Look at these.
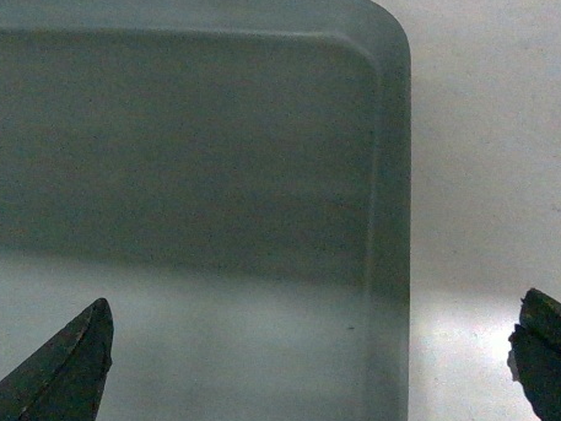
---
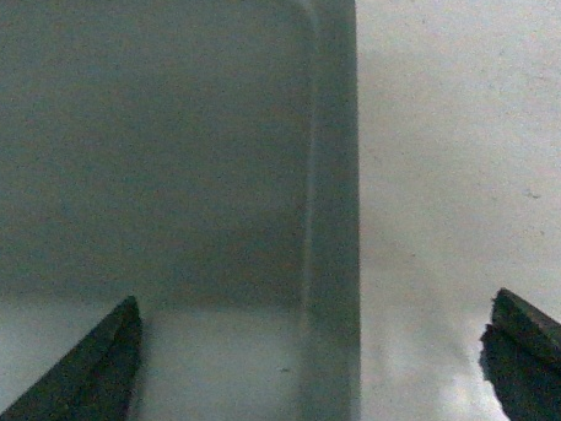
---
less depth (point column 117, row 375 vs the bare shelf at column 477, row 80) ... point column 117, row 375
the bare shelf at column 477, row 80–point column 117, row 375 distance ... 0.120 m
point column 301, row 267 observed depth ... 0.108 m
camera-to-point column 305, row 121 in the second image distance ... 0.125 m
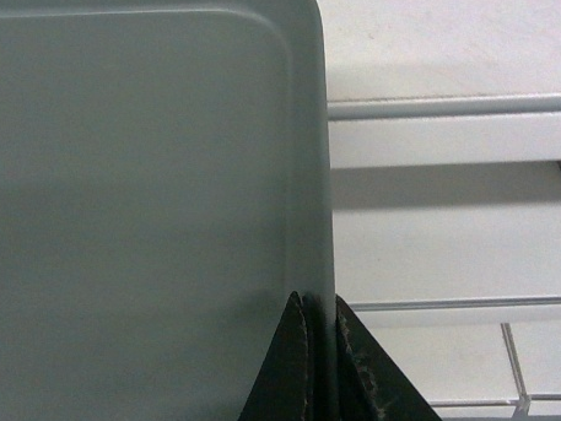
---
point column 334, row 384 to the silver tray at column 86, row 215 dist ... 0.072 m
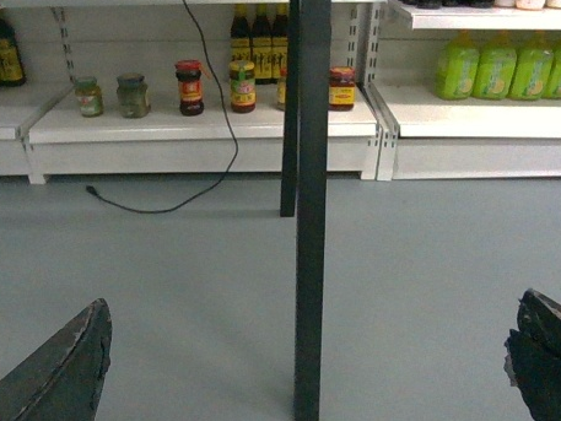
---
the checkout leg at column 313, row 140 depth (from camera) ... 0.620 m
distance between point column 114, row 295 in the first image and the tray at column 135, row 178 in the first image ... 0.043 m
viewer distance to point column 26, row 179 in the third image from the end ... 0.117 m
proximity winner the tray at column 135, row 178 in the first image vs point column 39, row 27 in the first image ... the tray at column 135, row 178 in the first image
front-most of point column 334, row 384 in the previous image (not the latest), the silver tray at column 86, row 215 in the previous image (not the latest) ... point column 334, row 384 in the previous image (not the latest)
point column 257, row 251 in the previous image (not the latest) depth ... 0.114 m
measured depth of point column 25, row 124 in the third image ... 0.130 m
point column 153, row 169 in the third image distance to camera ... 0.124 m
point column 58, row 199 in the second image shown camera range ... 0.115 m
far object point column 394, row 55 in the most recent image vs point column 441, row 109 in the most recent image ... point column 394, row 55 in the most recent image
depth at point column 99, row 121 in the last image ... 1.288 m
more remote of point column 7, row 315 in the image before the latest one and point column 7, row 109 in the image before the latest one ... point column 7, row 109 in the image before the latest one
